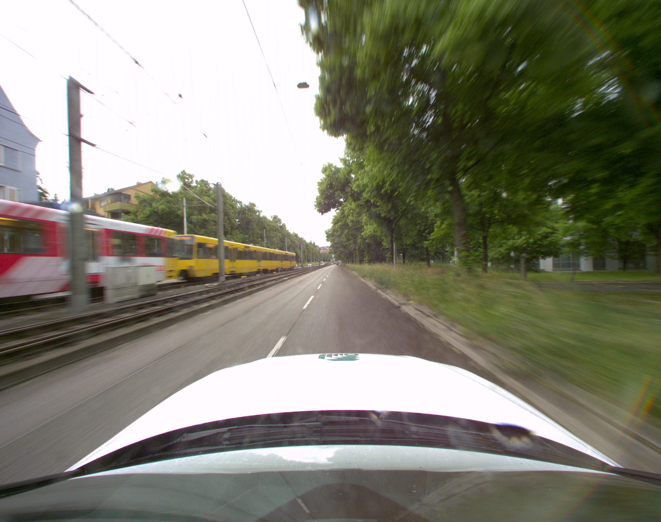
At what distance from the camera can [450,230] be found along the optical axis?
19.7 meters

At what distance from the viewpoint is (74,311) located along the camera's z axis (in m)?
7.89

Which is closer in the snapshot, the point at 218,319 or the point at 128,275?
the point at 218,319

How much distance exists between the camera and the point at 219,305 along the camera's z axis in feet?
28.5

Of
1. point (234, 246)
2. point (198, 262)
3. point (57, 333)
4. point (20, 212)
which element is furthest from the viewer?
point (234, 246)

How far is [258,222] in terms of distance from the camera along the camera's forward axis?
6868cm

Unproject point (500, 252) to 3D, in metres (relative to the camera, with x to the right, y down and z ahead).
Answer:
(17.79, -0.70, 26.55)

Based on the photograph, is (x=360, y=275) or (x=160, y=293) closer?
(x=160, y=293)

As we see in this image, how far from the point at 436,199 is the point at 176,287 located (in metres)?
15.5

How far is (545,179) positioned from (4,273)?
15612 millimetres

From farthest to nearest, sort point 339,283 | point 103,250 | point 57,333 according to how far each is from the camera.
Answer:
point 339,283 > point 103,250 > point 57,333

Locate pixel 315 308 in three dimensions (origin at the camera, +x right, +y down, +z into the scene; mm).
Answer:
(-650, 1558, 8002)

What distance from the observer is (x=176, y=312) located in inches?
290

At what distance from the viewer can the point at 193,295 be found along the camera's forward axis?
1088 cm

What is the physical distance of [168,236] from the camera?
1470 centimetres

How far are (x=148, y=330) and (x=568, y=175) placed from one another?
10.2m

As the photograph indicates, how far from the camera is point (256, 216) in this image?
6227cm

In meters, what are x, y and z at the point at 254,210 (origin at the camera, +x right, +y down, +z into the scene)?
(-20.46, -12.36, 63.12)

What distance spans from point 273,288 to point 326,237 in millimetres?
35764

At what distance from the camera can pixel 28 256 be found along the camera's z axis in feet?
26.7

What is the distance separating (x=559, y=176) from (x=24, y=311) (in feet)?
50.9

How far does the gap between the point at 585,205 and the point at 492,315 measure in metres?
10.3

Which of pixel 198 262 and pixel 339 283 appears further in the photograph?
pixel 198 262
